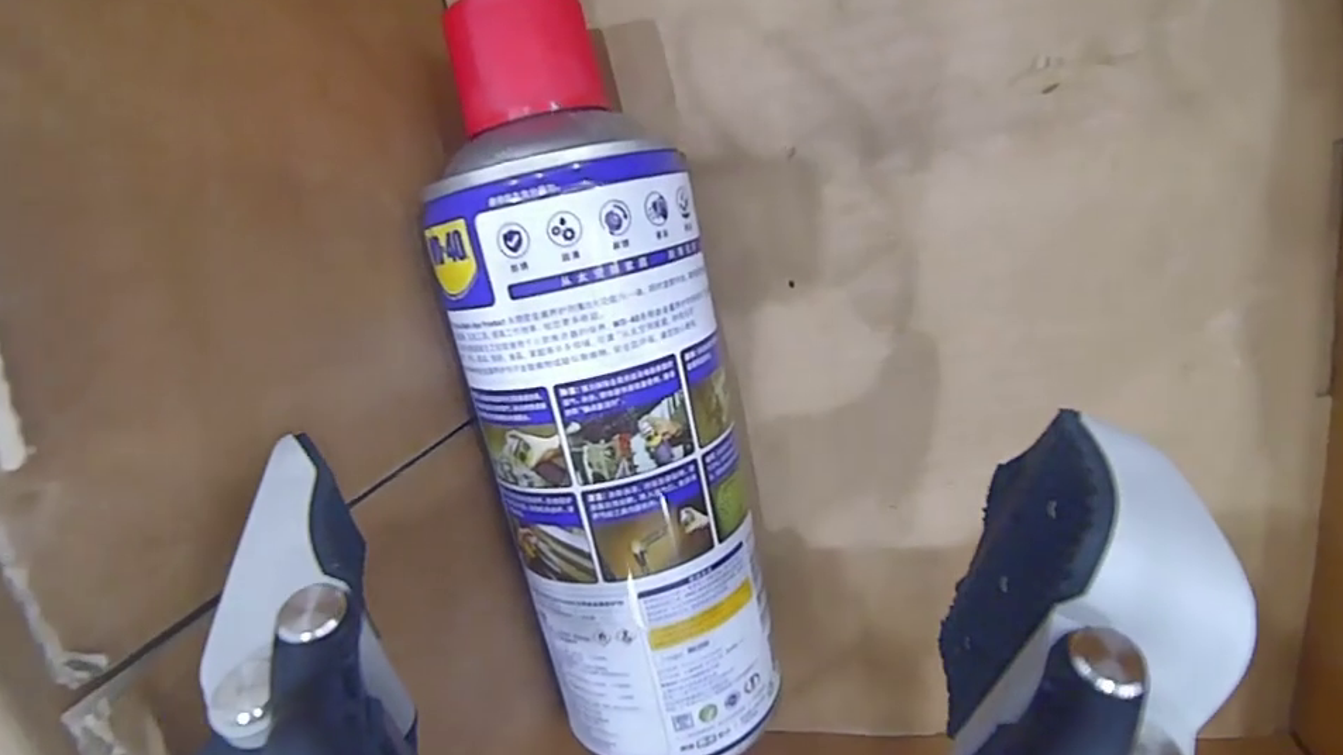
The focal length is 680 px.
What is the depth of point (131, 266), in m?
0.095
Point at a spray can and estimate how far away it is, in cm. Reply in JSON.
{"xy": [598, 392], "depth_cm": 14.4}
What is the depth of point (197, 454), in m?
0.102
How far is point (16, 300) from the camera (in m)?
0.080
